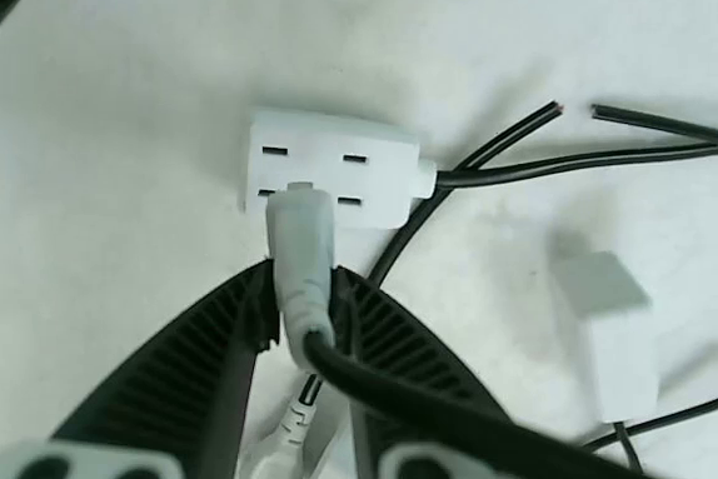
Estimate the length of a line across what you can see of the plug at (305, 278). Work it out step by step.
Real size ≈ 1.3 cm
Edge pixels: (274, 278), (330, 278)
Size in the image = 330 − 274 = 56 px
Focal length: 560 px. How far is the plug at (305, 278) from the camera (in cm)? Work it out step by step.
Distance = focal length × real size / size in the image = 560 × 1.3 / 56 = 13.0 cm
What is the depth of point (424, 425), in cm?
8.0
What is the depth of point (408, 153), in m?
0.165
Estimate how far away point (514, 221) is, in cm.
18.3
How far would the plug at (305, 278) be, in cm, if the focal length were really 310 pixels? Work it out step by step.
Distance = focal length × real size / size in the image = 310 × 1.3 / 56 = 7.2 cm
